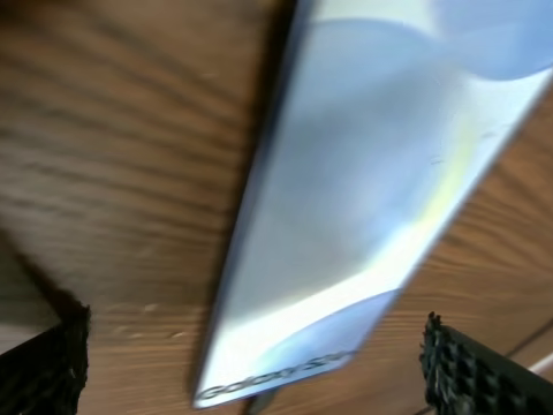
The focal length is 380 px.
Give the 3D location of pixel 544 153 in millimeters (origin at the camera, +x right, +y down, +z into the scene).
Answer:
(98, -20, 142)

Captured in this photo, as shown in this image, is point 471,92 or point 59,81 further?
point 471,92

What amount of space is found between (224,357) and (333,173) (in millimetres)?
75

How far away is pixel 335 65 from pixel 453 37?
0.027 meters

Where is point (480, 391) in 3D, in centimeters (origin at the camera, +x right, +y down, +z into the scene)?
(4.1, 3.7, 7.6)

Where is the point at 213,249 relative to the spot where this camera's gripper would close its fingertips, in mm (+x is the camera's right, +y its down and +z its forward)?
(-11, -23, 5)

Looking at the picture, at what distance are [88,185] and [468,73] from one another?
0.085m

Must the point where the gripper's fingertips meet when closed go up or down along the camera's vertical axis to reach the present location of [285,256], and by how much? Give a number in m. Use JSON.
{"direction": "up", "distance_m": 0.021}

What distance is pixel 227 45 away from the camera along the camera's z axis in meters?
0.066

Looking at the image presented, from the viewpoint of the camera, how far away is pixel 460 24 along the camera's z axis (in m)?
0.076

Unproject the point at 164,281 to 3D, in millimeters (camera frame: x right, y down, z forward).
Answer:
(-31, 20, 100)

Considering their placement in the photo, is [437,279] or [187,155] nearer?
[187,155]

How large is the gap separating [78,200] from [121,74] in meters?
0.028

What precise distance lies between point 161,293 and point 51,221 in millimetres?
38

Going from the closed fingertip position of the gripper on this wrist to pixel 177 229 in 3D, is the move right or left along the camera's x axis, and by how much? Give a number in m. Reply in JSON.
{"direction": "left", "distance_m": 0.018}

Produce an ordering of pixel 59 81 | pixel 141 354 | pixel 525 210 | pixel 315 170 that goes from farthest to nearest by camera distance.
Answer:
pixel 525 210 > pixel 141 354 > pixel 315 170 > pixel 59 81

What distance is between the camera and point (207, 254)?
0.329 ft

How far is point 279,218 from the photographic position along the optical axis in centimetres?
9.1

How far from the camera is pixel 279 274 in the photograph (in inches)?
4.19

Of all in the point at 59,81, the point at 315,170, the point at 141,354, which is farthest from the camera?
the point at 141,354

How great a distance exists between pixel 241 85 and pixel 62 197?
0.136ft

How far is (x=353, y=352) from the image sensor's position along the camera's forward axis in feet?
0.549

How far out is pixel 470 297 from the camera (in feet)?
0.707

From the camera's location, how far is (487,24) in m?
0.078

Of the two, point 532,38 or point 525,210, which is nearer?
point 532,38

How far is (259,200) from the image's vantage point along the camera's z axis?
0.277 feet

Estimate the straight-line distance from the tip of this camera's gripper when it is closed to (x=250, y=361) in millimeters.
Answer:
44
